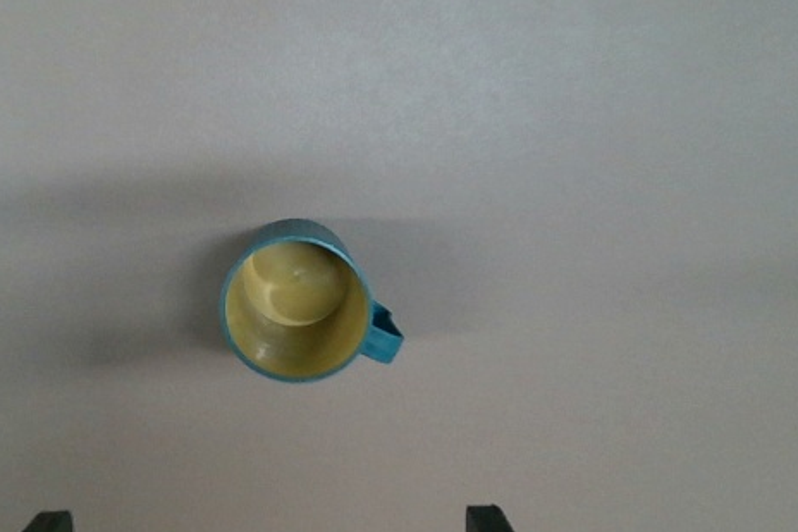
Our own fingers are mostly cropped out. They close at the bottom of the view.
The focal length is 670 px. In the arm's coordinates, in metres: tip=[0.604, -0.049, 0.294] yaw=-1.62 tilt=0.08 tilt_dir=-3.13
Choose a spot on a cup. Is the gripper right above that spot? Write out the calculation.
Cup: at (303, 315)
Going straight down, the gripper lands at: (294, 276)
Gap right in the image ≈ 0.005 m
Gap up in the image ≈ -0.027 m
Image right, in the arm's axes = (cos(yaw), sin(yaw)) = (cos(-1.62), sin(-1.62)) = (-0.049, -0.999)
Image up, in the arm's axes = (-sin(yaw), cos(yaw)) = (0.999, -0.049)
Move = gap right × image right + gap up × image up = 0.005 × (-0.049, -0.999) + (-0.027) × (0.999, -0.049) = (-0.027, -0.004) m
Target = tip + move = (0.604, -0.049) + (-0.027, -0.004) = (0.577, -0.053) m
Distance to move = √((-0.027)² + (-0.004)²) = 0.027 m
Lined up (within 0.02 m)? 0.027 ≥ 0.02, so no
